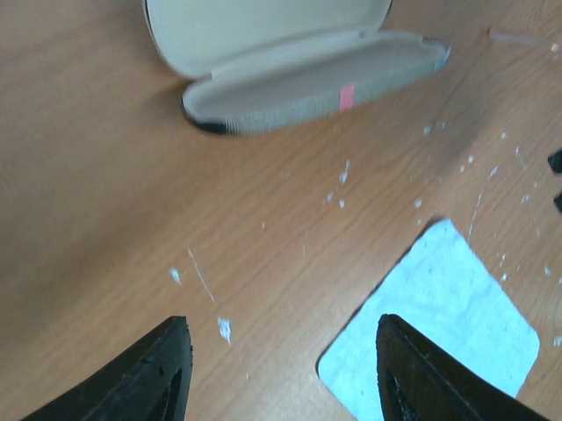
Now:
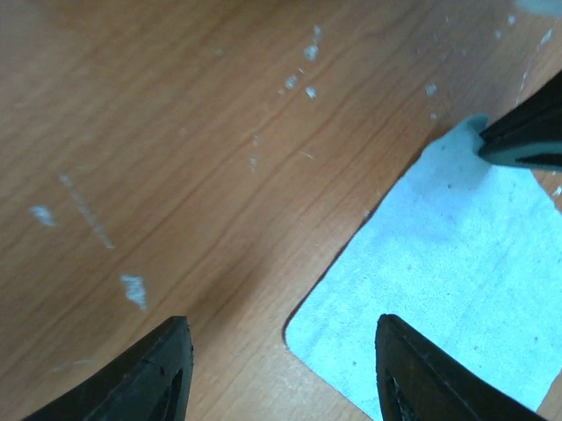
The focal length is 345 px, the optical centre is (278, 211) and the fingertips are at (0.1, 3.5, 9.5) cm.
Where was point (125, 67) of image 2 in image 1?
[231, 184]
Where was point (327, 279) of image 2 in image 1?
[347, 330]
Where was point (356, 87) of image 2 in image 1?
[371, 200]
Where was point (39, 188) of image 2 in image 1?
[175, 258]
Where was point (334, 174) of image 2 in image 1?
[354, 258]
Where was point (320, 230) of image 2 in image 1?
[343, 296]
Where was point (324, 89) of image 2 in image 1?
[350, 201]
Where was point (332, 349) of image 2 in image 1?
[348, 381]
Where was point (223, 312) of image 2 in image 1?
[279, 349]
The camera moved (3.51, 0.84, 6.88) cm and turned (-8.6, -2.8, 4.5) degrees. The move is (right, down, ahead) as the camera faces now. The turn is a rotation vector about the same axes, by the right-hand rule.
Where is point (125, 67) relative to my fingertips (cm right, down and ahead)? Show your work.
Same point in image 1: (231, 184)
Lens distortion: small
With the camera's turn undone = (231, 184) rotated by (8.6, 2.8, -4.5) degrees = (243, 134)
Parallax in x = 243 − 125 = 118 px
Pixels from centre = 243 − 278 = -35 px
Depth = (focal length × move right − pixels from centre × move ahead) ÷ parallax = (345 × 3.51 − (-35) × 6.88) ÷ 118 = (1210.95 − (-240.8)) ÷ 118 = 1451.75 ÷ 118 = 12.3 cm
Right of the camera = (x − centre x) × depth ÷ focal length = (125 − 278) × 12.3 ÷ 345 = -5.5 cm
Down from the camera = (y − centre y) × depth ÷ focal length = (67 − 211) × 12.3 ÷ 345 = -5.1 cm
From the fingertips = (right, down, depth) − fingertips = (-5.5, -5.1, 12.3) − (0.1, 3.5, 9.5) = (-5.6, -8.6, 2.8) cm
Between the fingers? no
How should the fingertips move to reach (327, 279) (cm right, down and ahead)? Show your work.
Same point in image 1: (347, 330)
Lens distortion: small
With the camera's turn undone = (347, 330) rotated by (8.6, 2.8, -4.5) degrees = (369, 269)
Parallax in x = 369 − 327 = 42 px
Pixels from centre = 369 − 278 = 91 px
Depth = (focal length × move right − pixels from centre × move ahead) ÷ parallax = (345 × 3.51 − 91 × 6.88) ÷ 42 = (1210.95 − 626.08) ÷ 42 = 584.87 ÷ 42 = 13.9 cm
Right of the camera = (x − centre x) × depth ÷ focal length = (327 − 278) × 13.9 ÷ 345 = 2.0 cm
Down from the camera = (y − centre y) × depth ÷ focal length = (279 − 211) × 13.9 ÷ 345 = 2.7 cm
From the fingertips = (right, down, depth) − fingertips = (2.0, 2.7, 13.9) − (0.1, 3.5, 9.5) = (1.9, -0.8, 4.4) cm
Between the fingers? no
